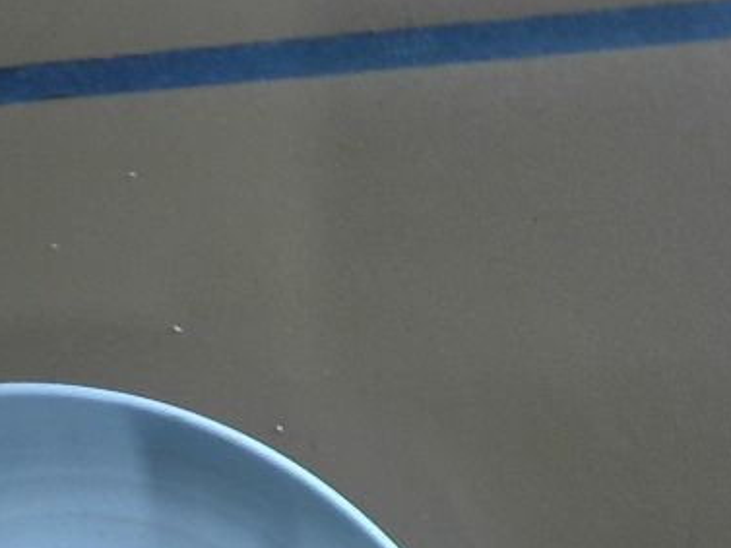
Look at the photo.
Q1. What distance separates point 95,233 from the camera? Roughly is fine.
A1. 23 centimetres

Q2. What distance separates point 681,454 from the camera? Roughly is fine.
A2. 20 centimetres

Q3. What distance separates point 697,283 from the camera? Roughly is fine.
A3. 20 centimetres

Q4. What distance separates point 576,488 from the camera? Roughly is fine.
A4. 20 centimetres

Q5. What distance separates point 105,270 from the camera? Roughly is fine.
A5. 23 centimetres

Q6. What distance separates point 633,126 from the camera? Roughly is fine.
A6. 21 centimetres

